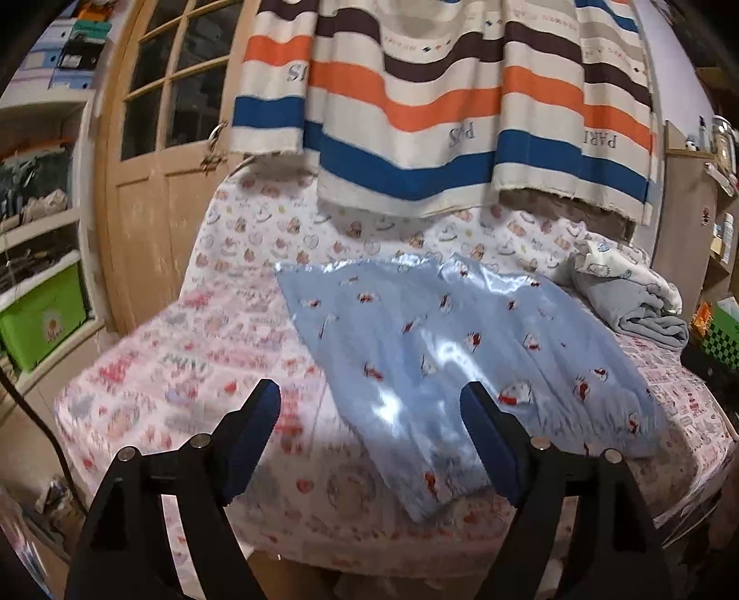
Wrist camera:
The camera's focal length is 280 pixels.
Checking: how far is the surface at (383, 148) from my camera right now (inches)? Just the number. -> 16.0
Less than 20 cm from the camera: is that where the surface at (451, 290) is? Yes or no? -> no
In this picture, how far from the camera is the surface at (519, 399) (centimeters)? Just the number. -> 18.1
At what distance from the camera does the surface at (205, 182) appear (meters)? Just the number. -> 0.692
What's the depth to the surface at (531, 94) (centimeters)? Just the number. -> 34.3
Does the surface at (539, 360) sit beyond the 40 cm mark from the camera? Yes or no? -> no
